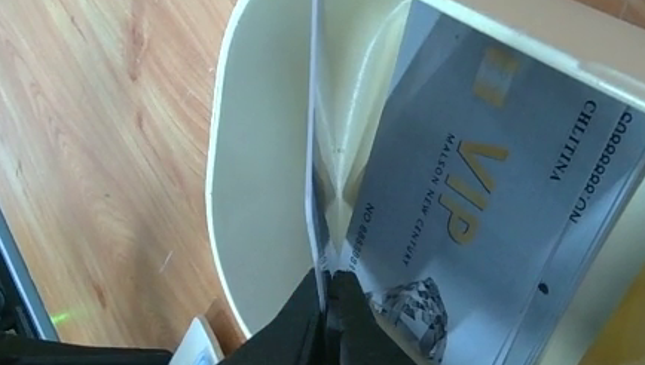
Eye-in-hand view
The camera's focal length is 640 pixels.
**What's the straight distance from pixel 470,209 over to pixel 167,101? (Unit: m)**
about 0.163 m

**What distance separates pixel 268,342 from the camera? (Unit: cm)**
about 9.7 cm

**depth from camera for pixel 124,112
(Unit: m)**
about 0.302 m

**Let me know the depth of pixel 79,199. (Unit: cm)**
about 37.6 cm

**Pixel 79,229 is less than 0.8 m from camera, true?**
yep

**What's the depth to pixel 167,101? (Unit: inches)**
about 10.5 in

